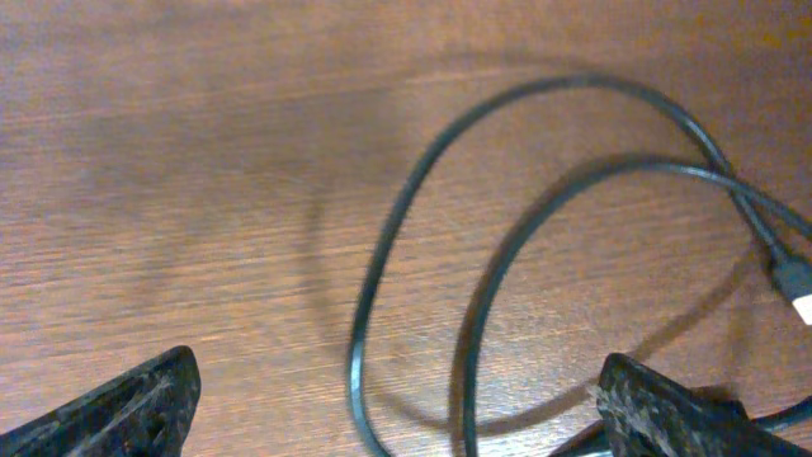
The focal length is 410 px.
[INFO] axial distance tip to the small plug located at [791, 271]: 0.100 m
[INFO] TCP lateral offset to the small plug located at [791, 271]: 0.187 m right
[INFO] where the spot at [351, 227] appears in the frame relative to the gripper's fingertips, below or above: above
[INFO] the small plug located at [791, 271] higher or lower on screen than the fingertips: higher
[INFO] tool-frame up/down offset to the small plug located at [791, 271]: 0.030 m down
